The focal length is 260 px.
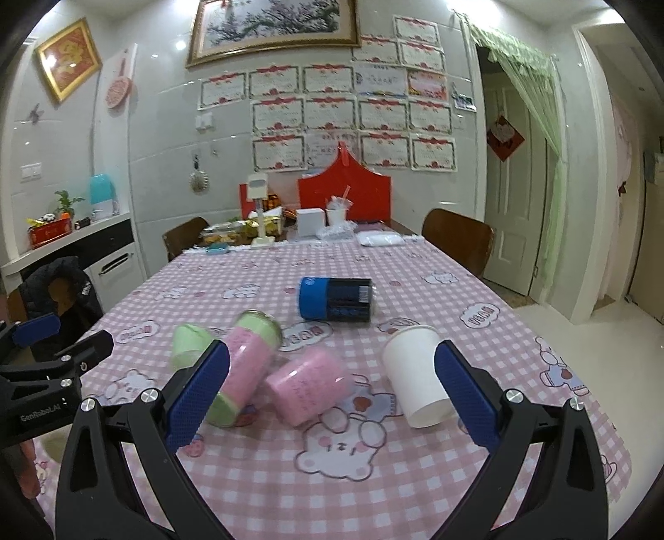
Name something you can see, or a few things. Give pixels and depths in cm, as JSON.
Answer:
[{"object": "white paper cup", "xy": [416, 375], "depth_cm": 20.9}, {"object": "blue jar", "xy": [335, 298], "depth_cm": 36.7}]

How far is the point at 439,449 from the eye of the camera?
17.9 centimetres

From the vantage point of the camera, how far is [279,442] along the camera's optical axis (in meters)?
0.200

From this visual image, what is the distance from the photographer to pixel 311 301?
0.373m

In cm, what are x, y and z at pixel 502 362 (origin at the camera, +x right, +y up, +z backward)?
(22.8, -12.3, -27.0)

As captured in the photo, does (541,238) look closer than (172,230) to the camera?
No

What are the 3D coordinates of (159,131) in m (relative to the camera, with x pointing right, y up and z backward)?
(-0.981, 0.796, -1.062)

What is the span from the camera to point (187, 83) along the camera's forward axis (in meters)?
0.977

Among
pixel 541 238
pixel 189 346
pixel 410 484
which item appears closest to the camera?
pixel 410 484

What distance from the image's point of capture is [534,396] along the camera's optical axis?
7.98 inches

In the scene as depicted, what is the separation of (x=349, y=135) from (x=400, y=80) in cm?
45.1

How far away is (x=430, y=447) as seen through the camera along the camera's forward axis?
183 mm

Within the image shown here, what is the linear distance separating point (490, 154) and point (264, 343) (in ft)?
7.982

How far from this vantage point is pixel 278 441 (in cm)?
20.0

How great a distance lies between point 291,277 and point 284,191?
0.826 meters

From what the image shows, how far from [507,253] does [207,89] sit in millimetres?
2576

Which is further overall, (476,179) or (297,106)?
(476,179)

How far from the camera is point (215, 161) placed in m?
1.172
